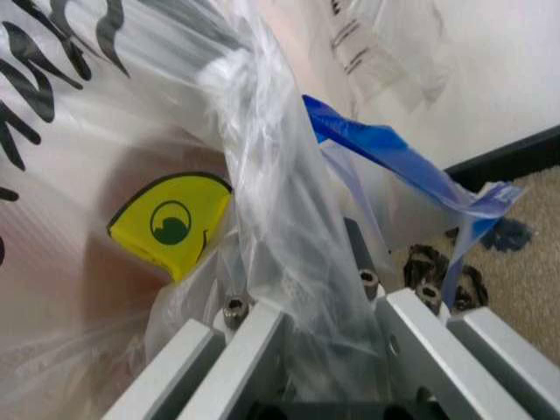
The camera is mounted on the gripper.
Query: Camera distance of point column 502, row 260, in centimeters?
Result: 37.1 cm
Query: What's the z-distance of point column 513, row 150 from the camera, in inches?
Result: 15.3 in
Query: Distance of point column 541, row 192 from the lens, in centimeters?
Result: 38.4 cm
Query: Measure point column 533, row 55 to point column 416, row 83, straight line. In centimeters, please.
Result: 15.5 cm
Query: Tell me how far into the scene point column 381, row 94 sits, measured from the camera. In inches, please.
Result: 15.1 in
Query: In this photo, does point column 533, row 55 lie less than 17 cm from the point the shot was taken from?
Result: no
